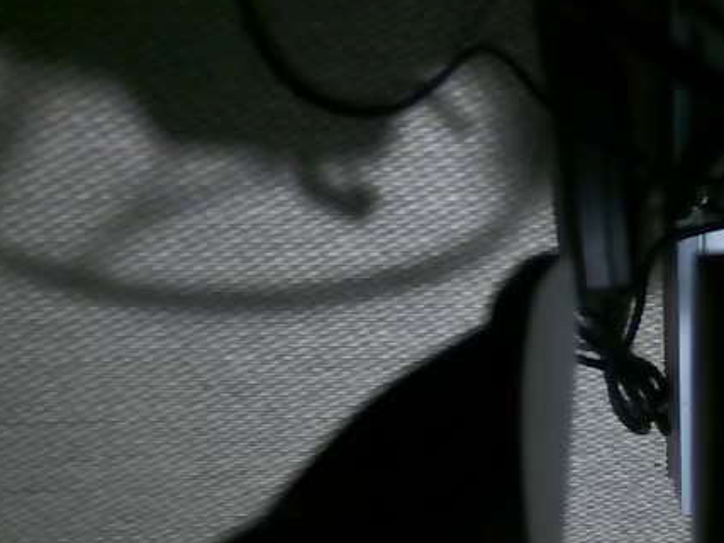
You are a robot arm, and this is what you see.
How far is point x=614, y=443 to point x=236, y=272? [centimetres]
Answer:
30.4 cm
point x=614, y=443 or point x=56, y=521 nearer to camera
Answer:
Point x=614, y=443
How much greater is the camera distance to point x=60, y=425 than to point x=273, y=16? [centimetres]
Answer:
14.8 cm
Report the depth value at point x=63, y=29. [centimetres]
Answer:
67.1 cm
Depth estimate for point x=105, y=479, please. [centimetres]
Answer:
80.2 cm
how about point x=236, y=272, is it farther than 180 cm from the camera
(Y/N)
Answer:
N
